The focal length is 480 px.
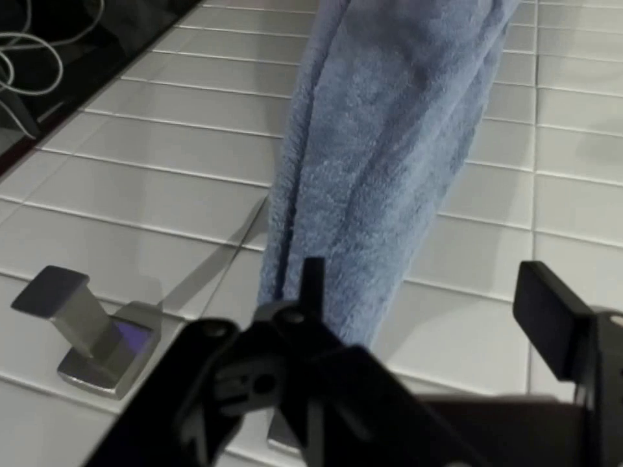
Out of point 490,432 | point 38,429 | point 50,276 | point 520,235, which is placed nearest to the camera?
point 490,432

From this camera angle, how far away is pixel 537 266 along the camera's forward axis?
0.504 feet

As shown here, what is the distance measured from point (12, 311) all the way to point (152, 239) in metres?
0.115

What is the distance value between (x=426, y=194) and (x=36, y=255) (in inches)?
13.03

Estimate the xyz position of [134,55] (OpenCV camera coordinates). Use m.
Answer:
(-0.238, -0.241, 0.657)

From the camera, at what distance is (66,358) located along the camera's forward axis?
332mm

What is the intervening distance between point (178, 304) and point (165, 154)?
7.68 inches

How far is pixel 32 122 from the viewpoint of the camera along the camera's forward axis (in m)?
1.451

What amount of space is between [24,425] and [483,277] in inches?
12.88

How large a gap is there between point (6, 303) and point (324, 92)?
295 mm

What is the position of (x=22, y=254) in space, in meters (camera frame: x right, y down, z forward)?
(-0.245, 0.018, 0.420)

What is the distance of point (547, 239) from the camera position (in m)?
0.367

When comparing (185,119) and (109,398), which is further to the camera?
(185,119)

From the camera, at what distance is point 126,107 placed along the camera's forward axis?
22.33 inches

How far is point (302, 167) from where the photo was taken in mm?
300

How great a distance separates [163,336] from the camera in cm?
35.0

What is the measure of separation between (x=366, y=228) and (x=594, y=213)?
0.760 feet

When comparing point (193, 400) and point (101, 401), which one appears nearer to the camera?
point (193, 400)

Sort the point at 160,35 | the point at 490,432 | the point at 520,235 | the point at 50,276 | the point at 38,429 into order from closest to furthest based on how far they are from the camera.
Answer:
the point at 490,432
the point at 50,276
the point at 38,429
the point at 520,235
the point at 160,35

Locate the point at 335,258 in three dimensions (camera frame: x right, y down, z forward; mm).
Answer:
(14, 14, 265)

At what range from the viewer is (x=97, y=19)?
5.550 feet

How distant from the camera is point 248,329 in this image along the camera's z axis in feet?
0.408

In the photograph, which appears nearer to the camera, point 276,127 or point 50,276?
point 50,276
